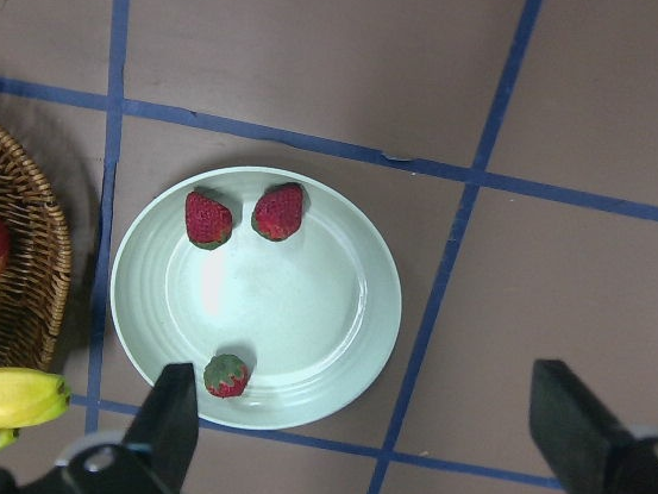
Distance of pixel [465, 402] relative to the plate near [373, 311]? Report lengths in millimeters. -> approx 116 mm
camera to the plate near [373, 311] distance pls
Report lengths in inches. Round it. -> I'd say 15 in.
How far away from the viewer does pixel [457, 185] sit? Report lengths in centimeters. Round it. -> 37 cm, roughly.
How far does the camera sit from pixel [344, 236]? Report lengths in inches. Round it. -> Around 15 in.
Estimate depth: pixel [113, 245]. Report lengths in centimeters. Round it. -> Maybe 39 cm.
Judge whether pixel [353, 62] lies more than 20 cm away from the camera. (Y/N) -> Y
